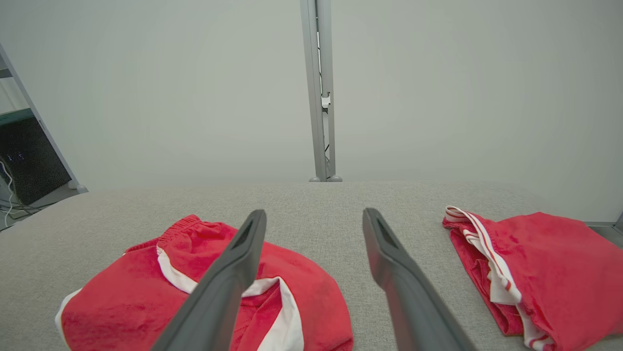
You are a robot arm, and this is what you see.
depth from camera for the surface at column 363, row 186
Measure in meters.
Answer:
Approx. 0.468 meters.
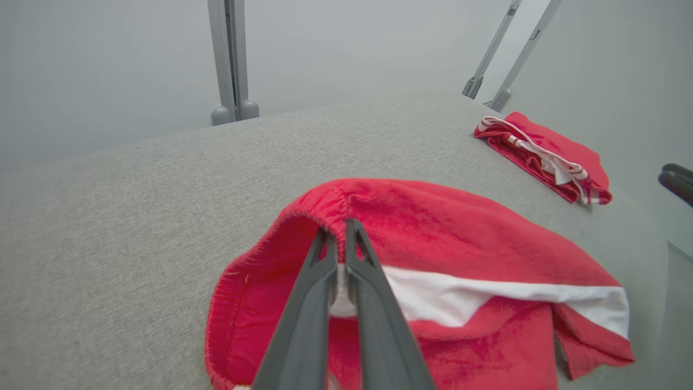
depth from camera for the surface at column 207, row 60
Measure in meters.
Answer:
Approx. 0.503 meters.
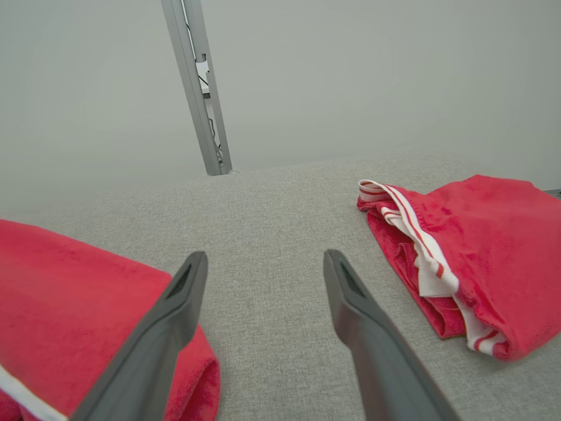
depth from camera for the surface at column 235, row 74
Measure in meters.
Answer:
Approx. 0.638 meters.
